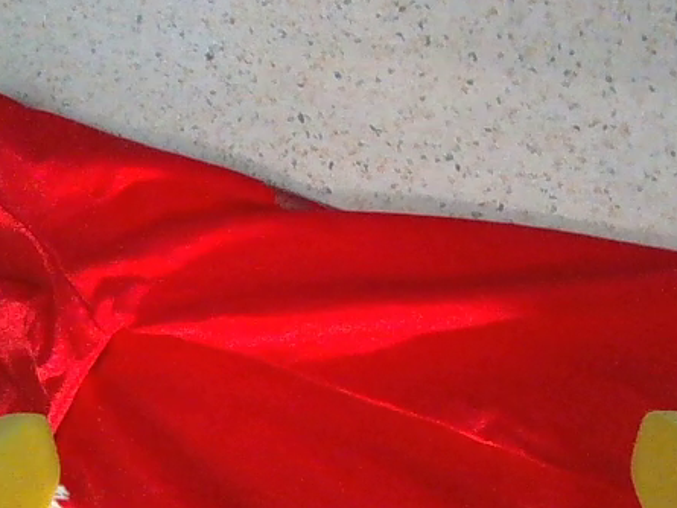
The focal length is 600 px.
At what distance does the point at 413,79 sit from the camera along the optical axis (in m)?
0.252

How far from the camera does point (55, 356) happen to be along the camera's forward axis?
32.8cm

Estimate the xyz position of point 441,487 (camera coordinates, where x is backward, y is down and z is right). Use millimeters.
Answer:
(-234, 90, 40)

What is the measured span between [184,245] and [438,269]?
0.127 meters

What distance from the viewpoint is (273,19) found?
29.1 centimetres

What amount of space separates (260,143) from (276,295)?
7.6 centimetres

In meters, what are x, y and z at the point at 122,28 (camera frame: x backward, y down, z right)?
(-0.345, -0.135, -0.129)

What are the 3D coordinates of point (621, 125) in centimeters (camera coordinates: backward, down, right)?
(-21.2, -4.6, 10.2)

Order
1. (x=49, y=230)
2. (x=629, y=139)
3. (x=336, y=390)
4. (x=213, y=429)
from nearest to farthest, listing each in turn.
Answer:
(x=629, y=139) → (x=336, y=390) → (x=213, y=429) → (x=49, y=230)

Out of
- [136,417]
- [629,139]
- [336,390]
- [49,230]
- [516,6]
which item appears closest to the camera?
[629,139]

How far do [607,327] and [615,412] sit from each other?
1.14 inches

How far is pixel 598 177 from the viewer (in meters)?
0.215

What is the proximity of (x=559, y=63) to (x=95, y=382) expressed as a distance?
0.908 feet

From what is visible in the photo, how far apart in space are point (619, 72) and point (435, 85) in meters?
0.071

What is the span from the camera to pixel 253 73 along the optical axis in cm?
29.5

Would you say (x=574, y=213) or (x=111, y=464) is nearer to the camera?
(x=574, y=213)

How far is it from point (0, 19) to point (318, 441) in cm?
37.0

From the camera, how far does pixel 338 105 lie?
270 mm

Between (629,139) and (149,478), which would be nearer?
(629,139)

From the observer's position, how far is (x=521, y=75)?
23.0cm

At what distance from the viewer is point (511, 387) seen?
22.3cm

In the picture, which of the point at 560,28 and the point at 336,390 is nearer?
the point at 560,28

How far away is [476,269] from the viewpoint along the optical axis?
230 millimetres
